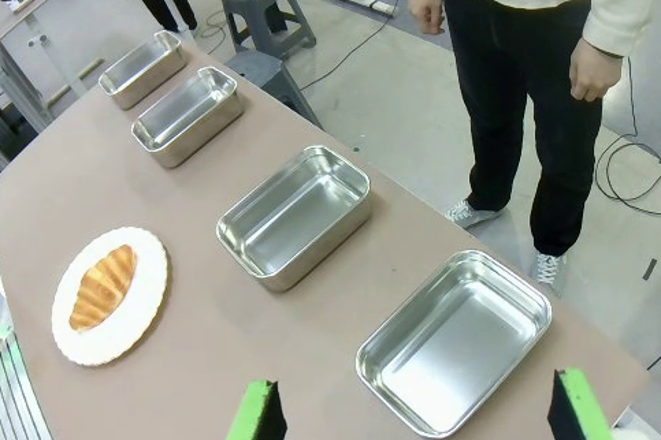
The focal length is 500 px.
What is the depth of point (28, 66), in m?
2.990
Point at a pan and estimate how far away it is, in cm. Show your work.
Pixel: (453, 342)
Edge pixels: (390, 408), (517, 276)
Size in pixels = sqrt((517 - 390)**2 + (408 - 276)**2) = 183 px
Physical size ~ 18.8 cm
Depth = focal length * physical size / size in pixels = 500 * 18.8 / 183 = 51.4 cm
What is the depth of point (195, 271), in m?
0.643
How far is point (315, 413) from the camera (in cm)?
51.3
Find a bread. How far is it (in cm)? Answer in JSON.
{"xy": [101, 286], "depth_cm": 60.9}
